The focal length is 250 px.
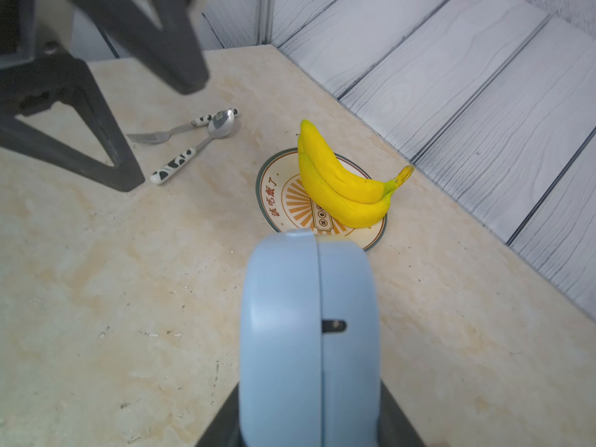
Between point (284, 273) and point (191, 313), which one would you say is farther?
point (191, 313)

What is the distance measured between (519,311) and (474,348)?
0.379 ft

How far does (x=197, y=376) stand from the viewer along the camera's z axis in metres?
0.232

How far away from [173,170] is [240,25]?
1.518 ft

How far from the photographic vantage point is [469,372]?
0.281 meters

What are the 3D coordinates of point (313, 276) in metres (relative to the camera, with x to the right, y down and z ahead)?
(0.004, 0.014, 0.070)

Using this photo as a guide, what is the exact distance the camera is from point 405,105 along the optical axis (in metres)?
0.500

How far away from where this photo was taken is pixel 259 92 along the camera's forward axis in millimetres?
516

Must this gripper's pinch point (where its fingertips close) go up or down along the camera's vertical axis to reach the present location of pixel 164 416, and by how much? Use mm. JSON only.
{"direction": "down", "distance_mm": 98}

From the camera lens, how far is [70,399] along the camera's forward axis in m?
0.207

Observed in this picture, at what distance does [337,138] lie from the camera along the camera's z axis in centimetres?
48.9

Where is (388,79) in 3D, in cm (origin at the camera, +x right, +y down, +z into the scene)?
(18.1, -26.7, 50.5)

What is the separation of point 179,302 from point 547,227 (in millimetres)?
566

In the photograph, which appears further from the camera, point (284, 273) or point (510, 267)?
point (510, 267)

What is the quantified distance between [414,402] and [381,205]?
21.9 centimetres

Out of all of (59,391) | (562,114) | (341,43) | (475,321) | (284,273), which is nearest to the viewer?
(284,273)

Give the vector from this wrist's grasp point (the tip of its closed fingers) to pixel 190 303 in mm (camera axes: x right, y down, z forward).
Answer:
(-119, 24, 175)

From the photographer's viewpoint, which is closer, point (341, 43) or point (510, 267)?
point (510, 267)

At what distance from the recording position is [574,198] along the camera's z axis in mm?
368

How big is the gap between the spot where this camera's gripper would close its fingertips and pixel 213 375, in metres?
0.183

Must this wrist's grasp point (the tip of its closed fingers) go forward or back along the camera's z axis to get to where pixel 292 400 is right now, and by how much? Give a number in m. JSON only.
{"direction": "back", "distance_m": 0.030}

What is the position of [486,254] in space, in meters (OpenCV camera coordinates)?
(0.313, 0.049, 0.396)

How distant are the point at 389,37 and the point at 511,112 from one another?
25.0 cm

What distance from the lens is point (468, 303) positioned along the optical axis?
336 mm

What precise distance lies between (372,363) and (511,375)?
0.361m

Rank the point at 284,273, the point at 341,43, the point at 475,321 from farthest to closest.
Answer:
the point at 341,43 → the point at 475,321 → the point at 284,273

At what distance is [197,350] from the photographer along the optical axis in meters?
0.244
